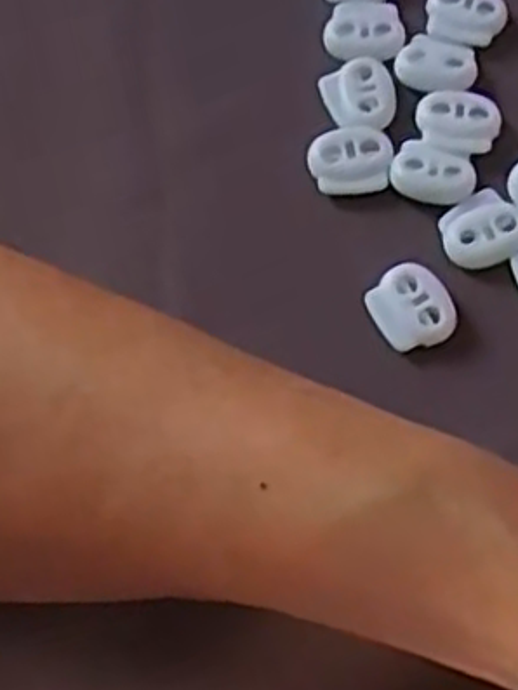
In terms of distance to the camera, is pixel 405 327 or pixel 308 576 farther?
pixel 405 327

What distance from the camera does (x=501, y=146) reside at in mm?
282

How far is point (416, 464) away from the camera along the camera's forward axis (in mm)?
190

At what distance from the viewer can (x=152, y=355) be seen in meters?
0.21

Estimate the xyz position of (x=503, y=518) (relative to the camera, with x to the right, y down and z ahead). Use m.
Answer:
(0.042, 0.030, 0.184)

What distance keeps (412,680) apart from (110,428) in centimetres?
8.9

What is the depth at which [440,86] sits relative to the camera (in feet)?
0.95

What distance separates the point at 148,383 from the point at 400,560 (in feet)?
0.19

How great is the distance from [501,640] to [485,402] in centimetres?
9.0

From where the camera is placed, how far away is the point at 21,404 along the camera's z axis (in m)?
0.21

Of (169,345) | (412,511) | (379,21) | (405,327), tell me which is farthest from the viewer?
(379,21)

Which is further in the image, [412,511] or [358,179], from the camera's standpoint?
[358,179]

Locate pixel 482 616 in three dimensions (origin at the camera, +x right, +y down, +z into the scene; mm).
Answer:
(38, 46, 182)

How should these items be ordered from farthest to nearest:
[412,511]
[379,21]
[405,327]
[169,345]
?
[379,21], [405,327], [169,345], [412,511]

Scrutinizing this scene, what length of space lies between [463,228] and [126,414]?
0.369ft

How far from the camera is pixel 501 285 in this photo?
27.1 centimetres

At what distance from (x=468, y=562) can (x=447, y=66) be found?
0.16 m

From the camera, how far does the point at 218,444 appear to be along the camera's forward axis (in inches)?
7.85

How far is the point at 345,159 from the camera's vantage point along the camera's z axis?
0.929 feet

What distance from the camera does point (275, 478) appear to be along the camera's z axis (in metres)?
0.20

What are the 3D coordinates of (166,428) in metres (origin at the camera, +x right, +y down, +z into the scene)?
(-0.018, 0.016, 0.203)

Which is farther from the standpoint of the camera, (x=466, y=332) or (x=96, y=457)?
(x=466, y=332)
